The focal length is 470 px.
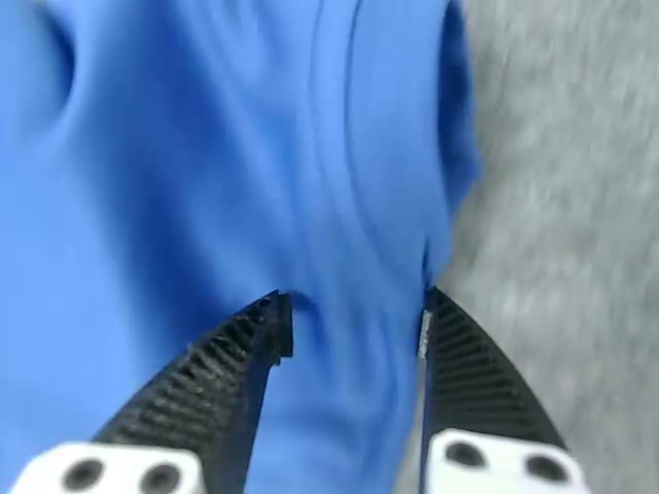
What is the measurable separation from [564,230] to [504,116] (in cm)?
3.3

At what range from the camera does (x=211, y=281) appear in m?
0.141

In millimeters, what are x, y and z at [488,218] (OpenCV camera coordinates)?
(43, -6, 121)

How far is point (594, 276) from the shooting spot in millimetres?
122

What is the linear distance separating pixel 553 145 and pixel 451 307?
47 millimetres

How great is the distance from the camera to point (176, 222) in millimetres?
137

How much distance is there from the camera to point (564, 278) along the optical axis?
4.84 inches

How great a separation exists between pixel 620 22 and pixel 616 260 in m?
0.057

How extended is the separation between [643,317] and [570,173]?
4.5 cm

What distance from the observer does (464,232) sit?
0.122 meters

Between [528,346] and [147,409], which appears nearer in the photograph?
[147,409]

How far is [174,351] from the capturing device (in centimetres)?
14.7

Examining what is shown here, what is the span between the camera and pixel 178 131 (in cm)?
12.9

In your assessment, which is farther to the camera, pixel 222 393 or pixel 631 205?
pixel 631 205

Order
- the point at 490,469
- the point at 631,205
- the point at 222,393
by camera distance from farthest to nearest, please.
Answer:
the point at 631,205 > the point at 222,393 > the point at 490,469

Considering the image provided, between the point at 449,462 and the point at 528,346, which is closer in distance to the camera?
the point at 449,462

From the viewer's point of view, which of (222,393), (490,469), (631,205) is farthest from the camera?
(631,205)

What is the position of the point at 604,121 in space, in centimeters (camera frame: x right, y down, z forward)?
(6.7, -2.8, 11.1)

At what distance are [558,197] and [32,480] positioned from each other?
123 millimetres

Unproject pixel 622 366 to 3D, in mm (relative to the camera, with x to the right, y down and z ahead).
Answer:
(82, 34, 128)

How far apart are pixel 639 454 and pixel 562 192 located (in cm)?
8.4

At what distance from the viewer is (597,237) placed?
0.391 feet

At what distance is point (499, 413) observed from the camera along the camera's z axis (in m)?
0.088
